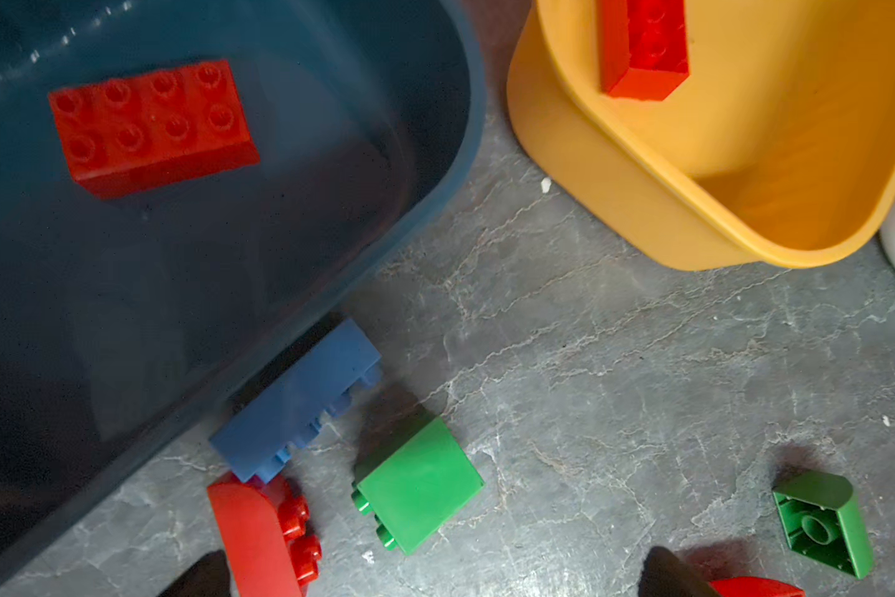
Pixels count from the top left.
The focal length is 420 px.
Operator: Because of the yellow tub seen at (617, 176), which side of the frame is the risky lane, right or left?
Robot: right
Operator: Which has less clearance from the photo's bottom edge, the eight-stud red brick seen at (151, 128) or the overturned red brick seen at (647, 26)?
Robot: the eight-stud red brick
Operator: Mirror the photo across its vertical centre line. From the side-lying blue brick seen at (295, 402), which way is the eight-stud red brick seen at (151, 128) now, left or right?
Robot: right
Operator: To move the overturned red brick seen at (647, 26) closer to the middle of the picture, which way would it have to go, left or right?
Robot: left
Operator: With x counting up from the image's left edge, would assigning the green brick seen at (418, 483)'s x to the rounded red brick seen at (262, 546) by mistake give an x that is too large or too small?
Robot: too large
Operator: If the overturned red brick seen at (647, 26) were moved halfway toward the green brick seen at (418, 483), would it then be left of the green brick seen at (418, 483) in the camera's view?
Robot: no
